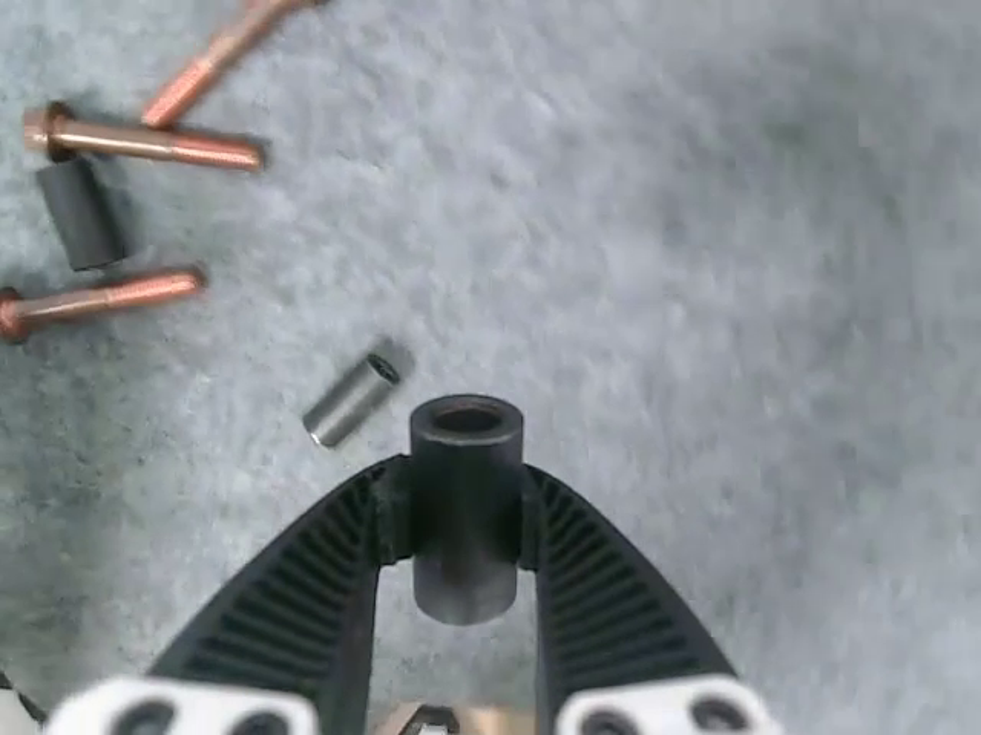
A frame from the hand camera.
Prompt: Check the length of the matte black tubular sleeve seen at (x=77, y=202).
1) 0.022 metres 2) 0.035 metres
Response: 2

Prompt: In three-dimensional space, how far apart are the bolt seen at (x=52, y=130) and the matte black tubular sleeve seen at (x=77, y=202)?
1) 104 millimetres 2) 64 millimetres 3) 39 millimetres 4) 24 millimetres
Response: 4

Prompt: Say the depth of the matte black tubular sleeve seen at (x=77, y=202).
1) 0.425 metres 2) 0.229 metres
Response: 2

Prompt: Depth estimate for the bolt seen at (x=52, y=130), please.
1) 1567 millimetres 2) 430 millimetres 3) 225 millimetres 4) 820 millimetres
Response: 3

